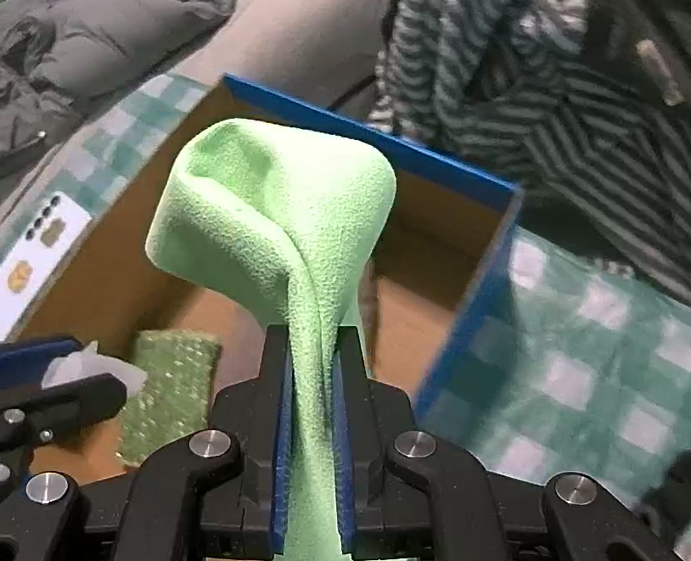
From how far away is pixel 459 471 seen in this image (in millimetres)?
77

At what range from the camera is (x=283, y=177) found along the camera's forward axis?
131 mm

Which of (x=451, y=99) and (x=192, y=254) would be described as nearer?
(x=192, y=254)

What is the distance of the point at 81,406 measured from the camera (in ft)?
0.533

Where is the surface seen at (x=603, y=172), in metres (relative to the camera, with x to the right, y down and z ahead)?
(0.272, -0.105, 0.494)

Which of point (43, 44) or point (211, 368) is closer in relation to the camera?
point (211, 368)

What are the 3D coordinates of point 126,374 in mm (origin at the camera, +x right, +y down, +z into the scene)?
(-80, 37, 181)

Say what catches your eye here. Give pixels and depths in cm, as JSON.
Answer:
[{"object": "light green cloth", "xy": [276, 215], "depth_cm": 13.0}]

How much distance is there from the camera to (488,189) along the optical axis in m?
0.270

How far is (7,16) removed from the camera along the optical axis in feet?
3.250

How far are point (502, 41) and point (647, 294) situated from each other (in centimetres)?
29.5

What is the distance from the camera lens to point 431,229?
1.164 ft

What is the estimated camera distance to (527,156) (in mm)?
546

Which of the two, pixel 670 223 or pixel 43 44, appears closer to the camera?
pixel 670 223

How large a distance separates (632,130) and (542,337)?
10.48 inches

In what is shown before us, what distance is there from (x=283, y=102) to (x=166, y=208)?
0.690 ft

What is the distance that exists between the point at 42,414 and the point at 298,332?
10.1 centimetres

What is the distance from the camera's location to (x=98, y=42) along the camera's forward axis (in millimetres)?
815
